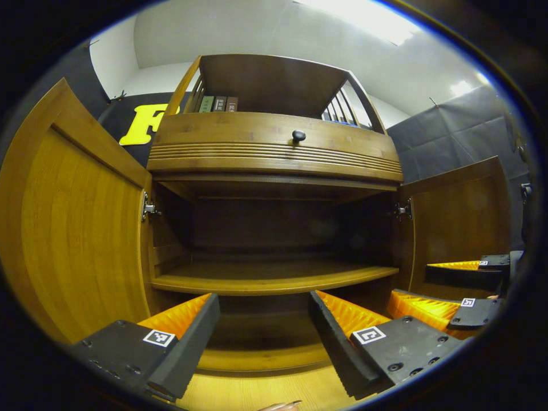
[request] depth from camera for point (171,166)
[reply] About 0.281 m.
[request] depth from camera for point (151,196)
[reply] About 0.280 m.
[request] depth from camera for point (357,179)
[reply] About 0.357 m.
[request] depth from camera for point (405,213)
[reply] About 0.349 m.
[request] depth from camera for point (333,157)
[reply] About 0.344 m.
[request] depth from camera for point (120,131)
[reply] About 0.622 m.
